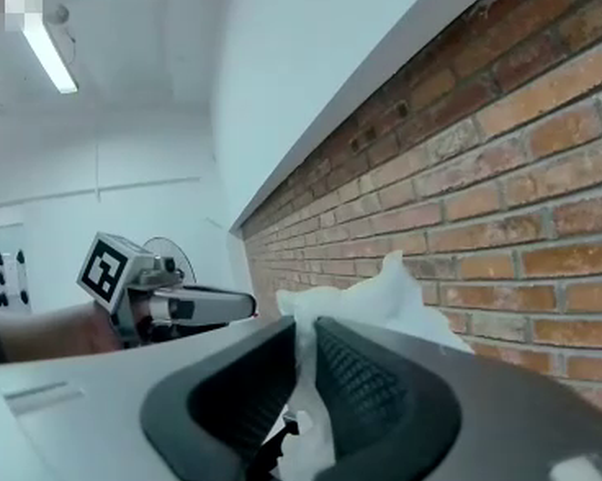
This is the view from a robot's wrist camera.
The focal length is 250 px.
Next: depth of pixel 141,15 minus depth of pixel 125,280. A rough figure will do.
Depth difference is 1.09 metres.
How far away does pixel 138,22 sit from the point where this was shot? A rough figure will do.
It's roughly 1.36 metres from the lens.
Which is at less depth: pixel 476,216 or pixel 354,238?
Pixel 476,216, by the look of it.
Give an estimate of the distance between pixel 476,216 and pixel 354,238. A rough figure will do.
About 0.40 metres, straight-line.
Depth to pixel 507,280, please. A rough figure will do.
Looks like 0.34 metres.
